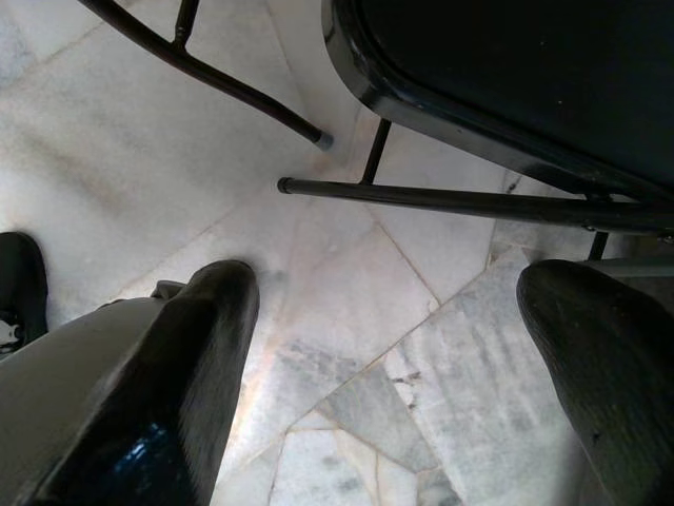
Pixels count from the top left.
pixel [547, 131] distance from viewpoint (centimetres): 21.5
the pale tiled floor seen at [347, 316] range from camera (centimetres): 64.0
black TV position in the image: not found
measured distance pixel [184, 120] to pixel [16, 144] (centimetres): 22.8
